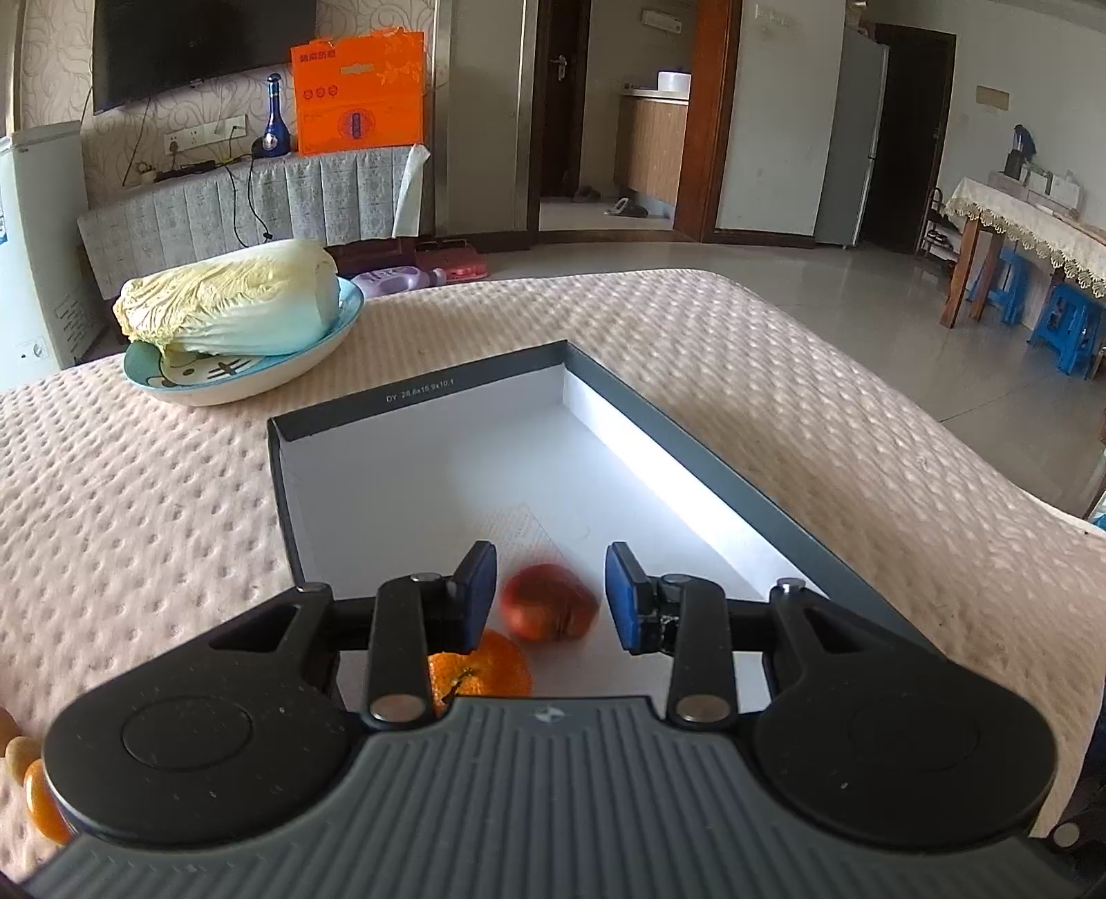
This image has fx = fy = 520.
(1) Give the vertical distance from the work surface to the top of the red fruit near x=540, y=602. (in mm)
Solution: 33
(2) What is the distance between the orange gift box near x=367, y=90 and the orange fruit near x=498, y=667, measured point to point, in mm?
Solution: 1628
